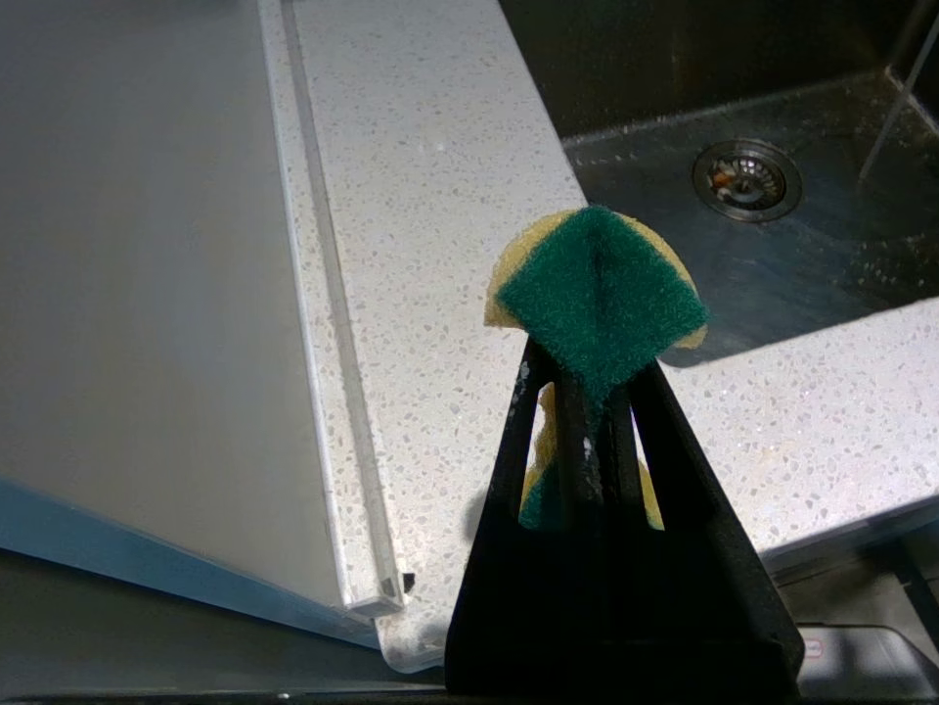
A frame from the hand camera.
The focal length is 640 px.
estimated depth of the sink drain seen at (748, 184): 0.697 meters.
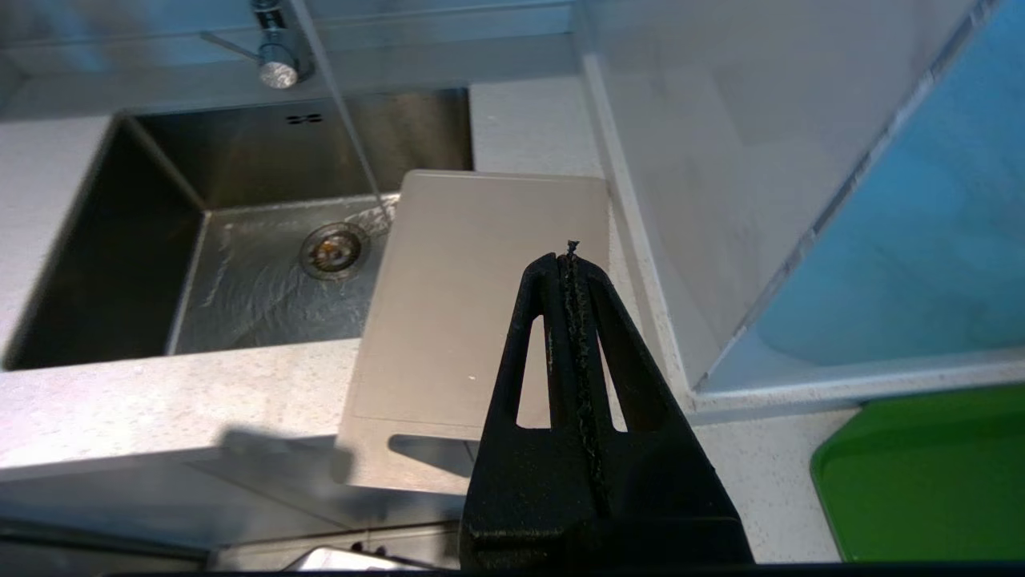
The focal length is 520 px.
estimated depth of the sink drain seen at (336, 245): 0.871 meters.
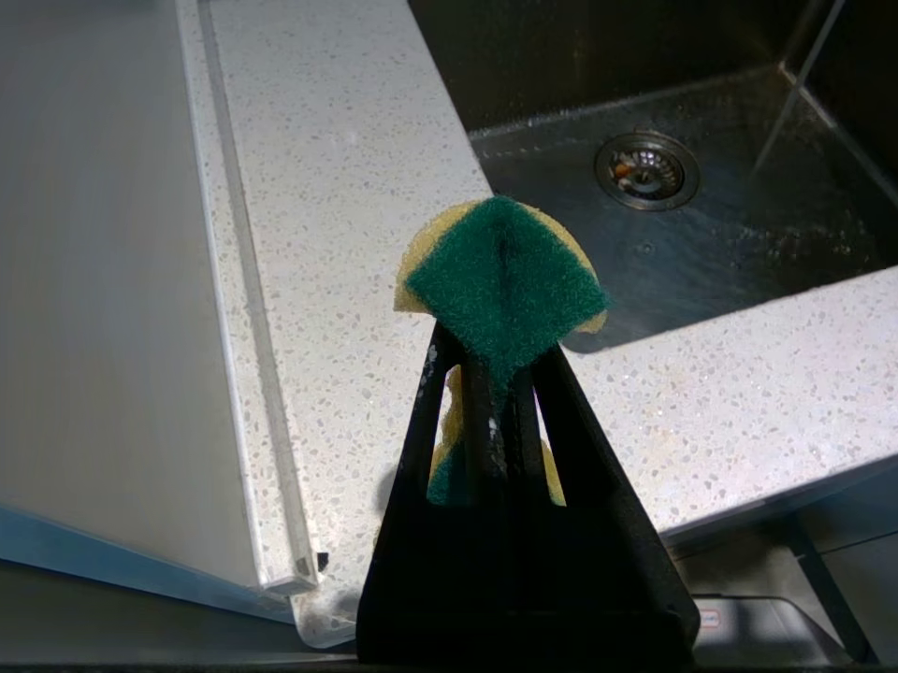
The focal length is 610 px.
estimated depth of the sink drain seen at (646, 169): 0.698 meters.
